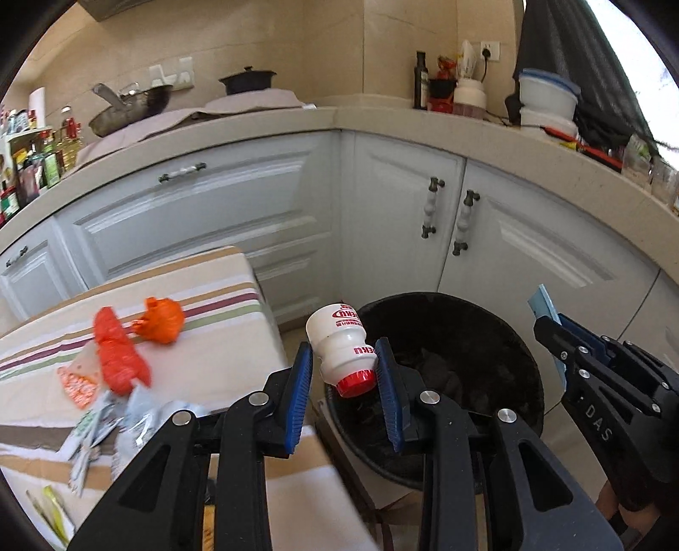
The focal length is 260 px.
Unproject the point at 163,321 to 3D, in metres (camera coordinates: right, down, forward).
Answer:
(-0.160, 0.033, 0.189)

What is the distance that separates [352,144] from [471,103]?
419mm

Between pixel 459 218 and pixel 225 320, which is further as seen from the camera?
pixel 459 218

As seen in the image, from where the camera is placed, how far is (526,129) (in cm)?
45.0

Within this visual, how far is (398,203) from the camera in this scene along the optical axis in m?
0.53

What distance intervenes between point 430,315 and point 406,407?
1.048 feet

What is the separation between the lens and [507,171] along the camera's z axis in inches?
10.84

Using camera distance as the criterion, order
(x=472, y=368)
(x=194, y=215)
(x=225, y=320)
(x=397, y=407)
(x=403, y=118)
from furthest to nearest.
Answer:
(x=194, y=215) > (x=403, y=118) > (x=472, y=368) > (x=225, y=320) > (x=397, y=407)

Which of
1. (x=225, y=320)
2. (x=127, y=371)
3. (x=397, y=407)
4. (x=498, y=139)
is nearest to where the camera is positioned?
(x=397, y=407)

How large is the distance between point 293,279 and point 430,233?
0.49 meters

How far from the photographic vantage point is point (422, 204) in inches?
18.50

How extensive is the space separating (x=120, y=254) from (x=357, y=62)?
0.87 m

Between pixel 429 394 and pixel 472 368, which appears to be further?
pixel 472 368

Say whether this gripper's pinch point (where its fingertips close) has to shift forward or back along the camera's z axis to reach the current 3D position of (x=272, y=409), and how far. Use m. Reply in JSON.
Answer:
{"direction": "back", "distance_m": 0.058}

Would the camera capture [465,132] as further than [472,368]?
No

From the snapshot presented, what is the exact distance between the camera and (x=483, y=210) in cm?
35.7

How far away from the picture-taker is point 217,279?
0.928 feet

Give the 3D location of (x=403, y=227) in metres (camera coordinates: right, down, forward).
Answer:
(0.131, -0.123, 0.543)

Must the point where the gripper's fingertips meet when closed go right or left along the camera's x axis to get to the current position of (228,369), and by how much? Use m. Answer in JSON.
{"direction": "left", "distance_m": 0.092}

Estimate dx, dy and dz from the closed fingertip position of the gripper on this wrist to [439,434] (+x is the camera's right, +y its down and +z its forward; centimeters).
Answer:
(2.6, 0.5, -7.3)

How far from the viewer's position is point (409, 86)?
660 mm

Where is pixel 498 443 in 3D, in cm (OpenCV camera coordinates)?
(4.3, 4.4, 5.2)

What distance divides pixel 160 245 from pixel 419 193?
624 millimetres

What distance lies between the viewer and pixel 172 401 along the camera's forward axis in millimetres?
148

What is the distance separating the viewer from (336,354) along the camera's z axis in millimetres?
104

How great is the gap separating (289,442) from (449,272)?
1.531ft

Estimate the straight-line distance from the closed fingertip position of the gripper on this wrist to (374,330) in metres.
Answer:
0.23
